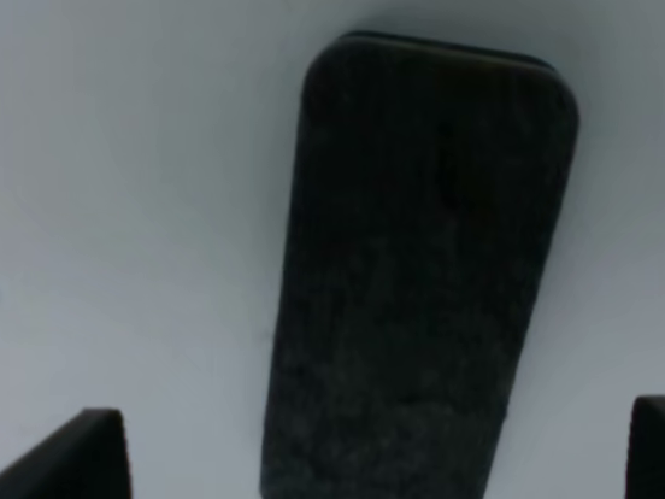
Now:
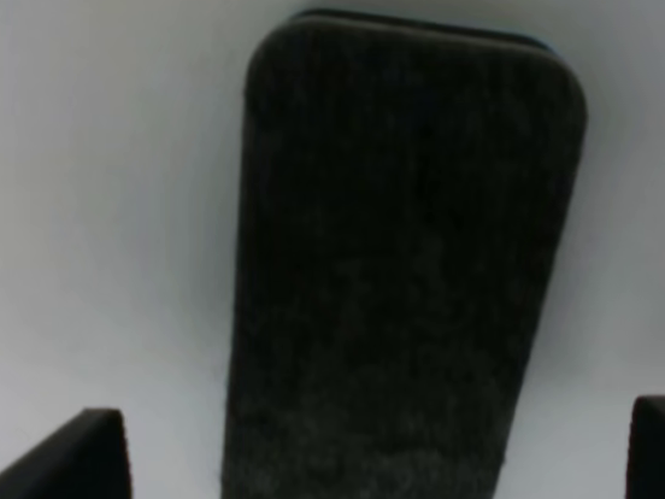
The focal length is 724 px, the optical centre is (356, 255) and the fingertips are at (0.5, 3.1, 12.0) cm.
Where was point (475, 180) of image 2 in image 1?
[486, 169]
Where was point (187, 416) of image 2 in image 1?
[236, 368]
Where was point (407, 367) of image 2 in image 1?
[425, 328]
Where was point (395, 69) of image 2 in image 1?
[423, 79]
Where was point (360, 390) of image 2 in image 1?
[385, 346]
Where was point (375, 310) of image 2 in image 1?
[400, 277]
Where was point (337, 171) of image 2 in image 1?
[373, 160]
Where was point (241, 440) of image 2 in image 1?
[283, 389]
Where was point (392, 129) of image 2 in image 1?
[418, 127]
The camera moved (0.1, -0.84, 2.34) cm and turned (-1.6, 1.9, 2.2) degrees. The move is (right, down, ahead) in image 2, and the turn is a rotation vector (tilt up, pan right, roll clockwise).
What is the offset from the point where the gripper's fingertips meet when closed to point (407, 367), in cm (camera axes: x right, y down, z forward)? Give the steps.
Same point in image 1: (425, 328)
Lens distortion: small
With the camera's turn undone = (425, 328) rotated by (1.6, -1.9, -2.2) degrees = (403, 305)
Shift in y = 305 - 367 = -62 px
Pixels from centre = 305 - 255 = 50 px
Depth = (focal length * move down - pixels from centre * move ahead) / shift = (724 * (-0.84) - 50 * 2.34) / (-62) = (-608.16 - 117) / (-62) = -725.16 / (-62) = 11.7 cm
Right of the camera = (x - centre x) * depth / focal length = (407 - 356) * 11.7 / 724 = 0.8 cm
Down from the camera = (y - centre y) * depth / focal length = (367 - 255) * 11.7 / 724 = 1.8 cm
From the fingertips = (right, down, depth) - fingertips = (0.8, 1.8, 11.7) - (0.5, 3.1, 12.0) = (0.3, -1.3, -0.3) cm
Would closing now pinch that exact spot? maybe
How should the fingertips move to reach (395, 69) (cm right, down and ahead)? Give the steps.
Same point in image 1: (423, 79)
Lens distortion: small
With the camera's turn undone = (423, 79) rotated by (1.6, -1.9, -2.2) degrees = (392, 56)
Shift in y = 56 - 69 = -13 px
Pixels from centre = 56 - 255 = -199 px
Depth = (focal length * move down - pixels from centre * move ahead) / shift = (724 * (-0.84) - (-199) * 2.34) / (-13) = (-608.16 - (-465.66)) / (-13) = -142.5 / (-13) = 11.0 cm
Right of the camera = (x - centre x) * depth / focal length = (395 - 356) * 11.0 / 724 = 0.6 cm
Down from the camera = (y - centre y) * depth / focal length = (69 - 255) * 11.0 / 724 = -2.8 cm
From the fingertips = (right, down, depth) - fingertips = (0.6, -2.8, 11.0) - (0.5, 3.1, 12.0) = (0.1, -5.9, -1.0) cm
Would closing now pinch that exact spot? no
